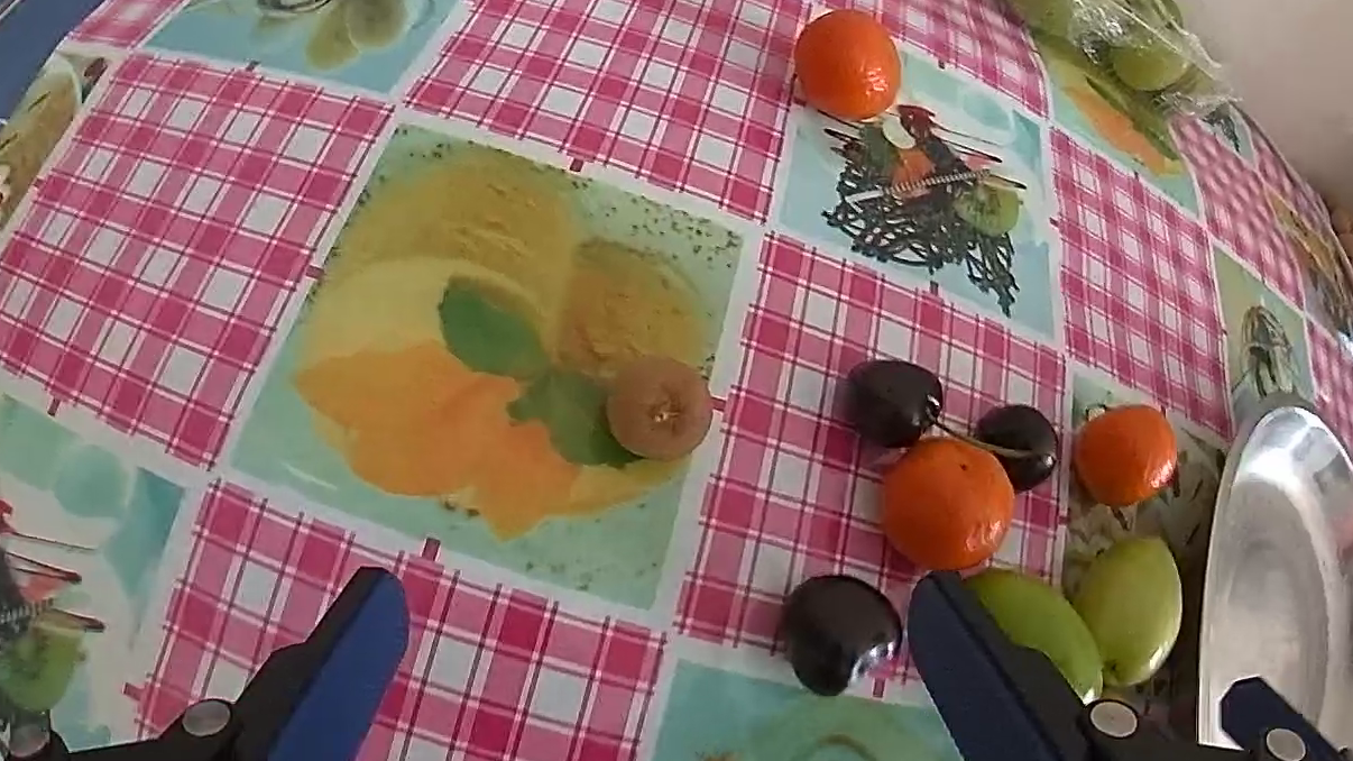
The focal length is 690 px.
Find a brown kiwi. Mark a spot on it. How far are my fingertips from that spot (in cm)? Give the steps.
Where the fingertips would meet: at (651, 570), depth ≈ 13.1 cm
Brown kiwi: at (659, 405), depth ≈ 15.9 cm
Forward = object depth - fingertip depth = 15.9 - 13.1 = 2.8 cm
Right of the fingertips ≈ 0.2 cm
Down from the fingertips ≈ -3.1 cm
Straight-line distance = sqrt(forward^2 + right^2 + down^2) = sqrt(2.8^2 + 0.2^2 + (-3.1)^2) = 4.2 cm
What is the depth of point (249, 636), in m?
0.139
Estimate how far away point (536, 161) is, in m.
0.199
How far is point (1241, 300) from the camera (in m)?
0.270
